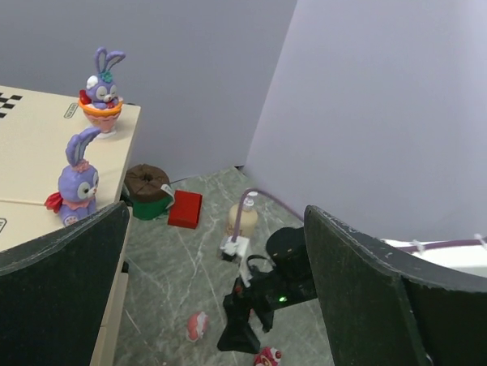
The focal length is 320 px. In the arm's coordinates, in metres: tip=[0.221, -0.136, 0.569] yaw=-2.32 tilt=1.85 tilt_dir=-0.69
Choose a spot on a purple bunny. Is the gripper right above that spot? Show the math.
Purple bunny: at (100, 90)
Where the gripper would land: (177, 346)
Error right in the image ≈ -0.131 m
Error up in the image ≈ 0.236 m
Image right, in the arm's axes = (cos(yaw), sin(yaw)) = (cos(-2.32), sin(-2.32)) = (-0.681, -0.732)
Image up, in the arm's axes = (-sin(yaw), cos(yaw)) = (0.732, -0.681)
Move = error right · image right + error up · image up = -0.131 · (-0.681, -0.732) + 0.236 · (0.732, -0.681) = (0.262, -0.065) m
Target = tip + move = (0.221, -0.136) + (0.262, -0.065) = (0.483, -0.201) m
Distance to move = √(0.262² + (-0.065)²) = 0.270 m
Lined up (within 0.02 m)? 0.270 ≥ 0.02, so no
